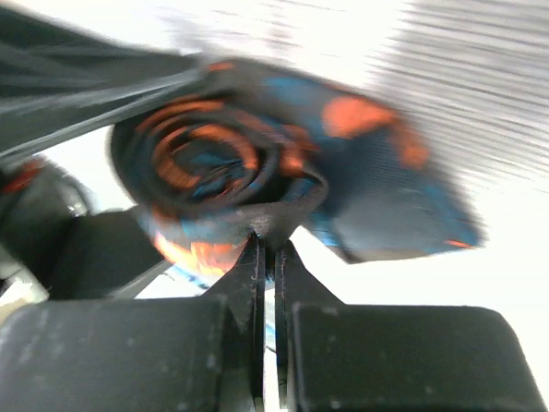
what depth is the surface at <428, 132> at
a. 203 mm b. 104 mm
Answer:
b. 104 mm
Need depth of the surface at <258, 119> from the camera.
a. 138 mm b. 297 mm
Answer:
a. 138 mm
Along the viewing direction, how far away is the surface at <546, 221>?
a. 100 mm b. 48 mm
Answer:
a. 100 mm
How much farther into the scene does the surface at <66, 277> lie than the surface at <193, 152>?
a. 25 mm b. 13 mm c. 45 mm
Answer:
a. 25 mm
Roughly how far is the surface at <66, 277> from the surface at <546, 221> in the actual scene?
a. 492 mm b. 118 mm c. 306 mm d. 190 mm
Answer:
d. 190 mm
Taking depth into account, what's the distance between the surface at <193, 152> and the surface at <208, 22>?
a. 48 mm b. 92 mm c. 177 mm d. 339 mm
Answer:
a. 48 mm
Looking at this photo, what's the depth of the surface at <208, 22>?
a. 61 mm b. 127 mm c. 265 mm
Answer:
b. 127 mm
